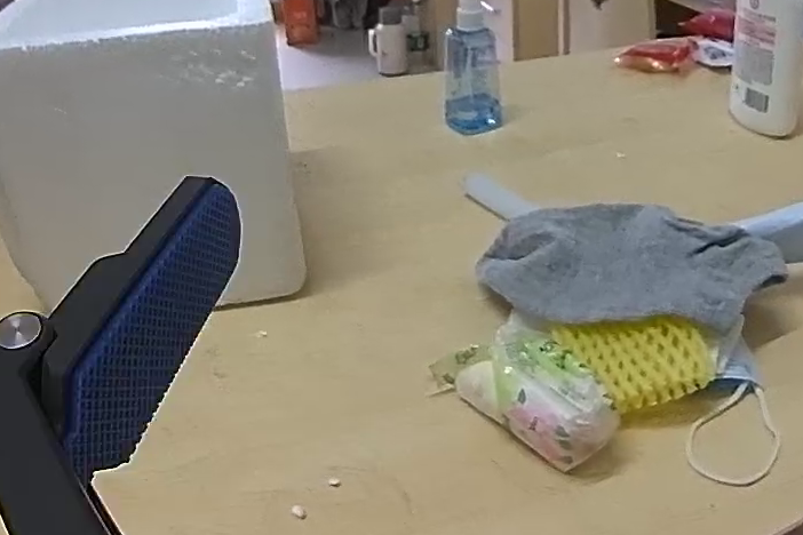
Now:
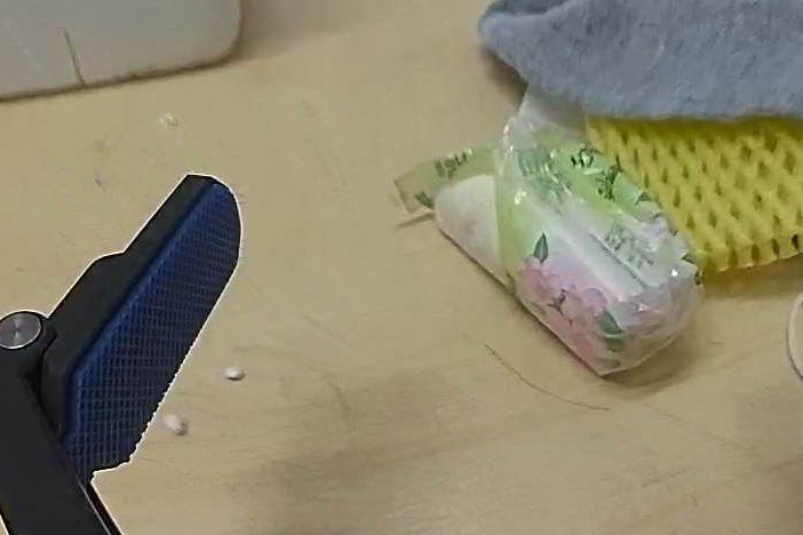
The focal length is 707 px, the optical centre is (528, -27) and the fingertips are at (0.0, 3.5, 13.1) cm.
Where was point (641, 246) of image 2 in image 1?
[578, 390]
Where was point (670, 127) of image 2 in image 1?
[603, 326]
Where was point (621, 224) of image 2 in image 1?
[567, 380]
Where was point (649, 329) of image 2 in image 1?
[585, 434]
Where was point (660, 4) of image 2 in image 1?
[596, 248]
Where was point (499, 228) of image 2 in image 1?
[496, 389]
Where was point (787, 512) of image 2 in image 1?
out of view
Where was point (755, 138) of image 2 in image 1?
[655, 329]
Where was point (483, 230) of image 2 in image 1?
[487, 392]
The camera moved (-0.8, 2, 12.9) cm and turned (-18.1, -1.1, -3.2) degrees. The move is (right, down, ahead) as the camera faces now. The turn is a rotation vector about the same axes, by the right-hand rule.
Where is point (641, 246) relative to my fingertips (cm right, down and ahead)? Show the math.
Same point in image 1: (578, 390)
Lens distortion: too large to triangulate
Depth ≈ 15.2 cm
Right of the camera ≈ 2.6 cm
Down from the camera ≈ 6.2 cm
Offset = (right, down, depth) − fingertips = (2.6, 6.2, 15.2) − (0.0, 3.5, 13.1) = (2.6, 2.7, 2.1) cm
Between the fingers? no
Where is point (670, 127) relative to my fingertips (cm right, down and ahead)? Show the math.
Same point in image 1: (603, 326)
Lens distortion: noticeable, but triangulation still works here
Without the rotation = (603, 326) rotated by (18.1, 1.1, 3.2) degrees = (597, 82)
Shift in x = 597 − 670 = -73 px
Pixels from centre = 597 − 528 = 69 px
Depth = (focal length × move right − pixels from centre × move ahead) ÷ shift = (707 × (-0.8) − 69 × 12.9) ÷ (-73) = (-565.6 − 890.1) ÷ (-73) = -1455.7 ÷ (-73) = 19.9 cm
Right of the camera ≈ 4.2 cm
Down from the camera ≈ 4.5 cm
Offset = (right, down, depth) − fingertips = (4.2, 4.5, 19.9) − (0.0, 3.5, 13.1) = (4.2, 1.0, 6.8) cm
Between the fingers? no
